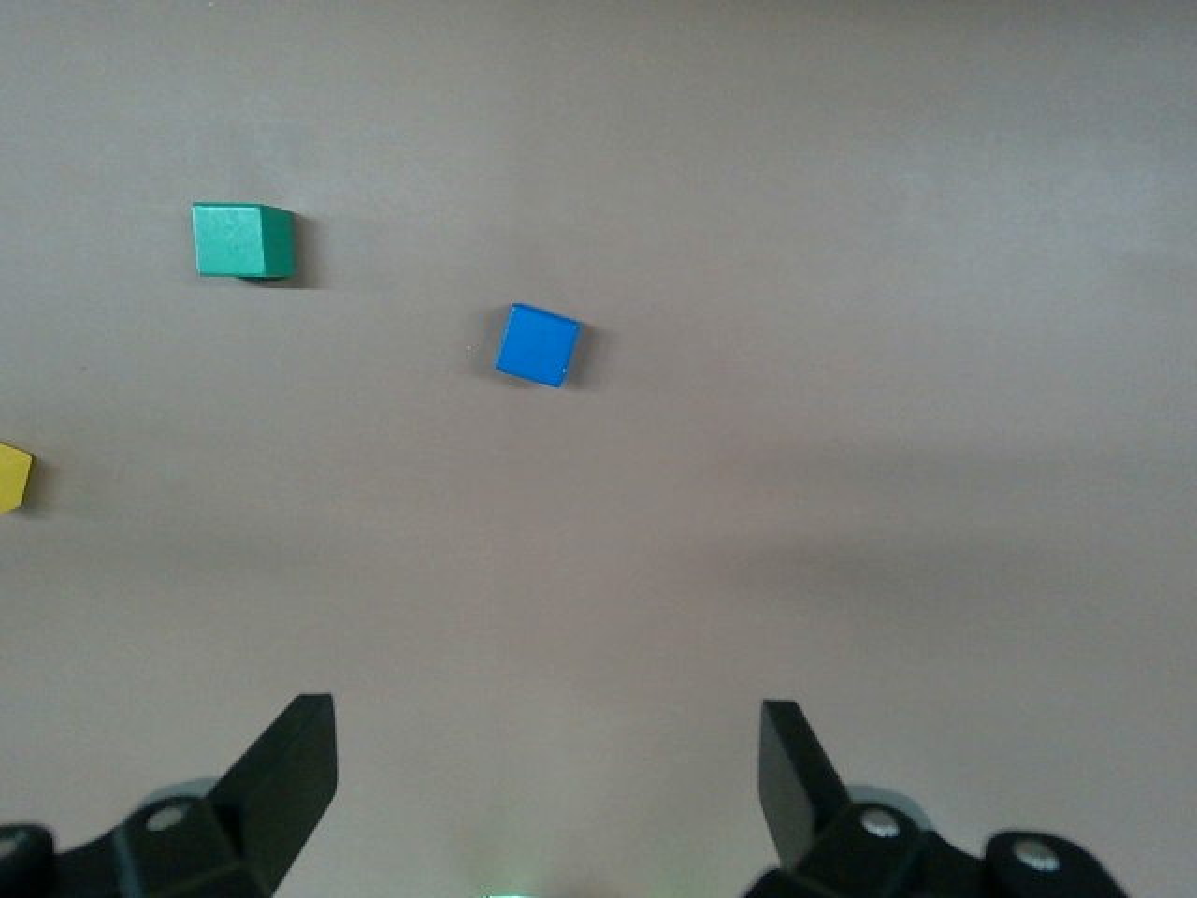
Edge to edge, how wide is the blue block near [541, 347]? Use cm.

5.7cm

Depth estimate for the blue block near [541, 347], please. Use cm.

52.6cm

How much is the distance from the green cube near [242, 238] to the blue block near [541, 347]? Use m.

0.220m

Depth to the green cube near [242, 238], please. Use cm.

49.9cm

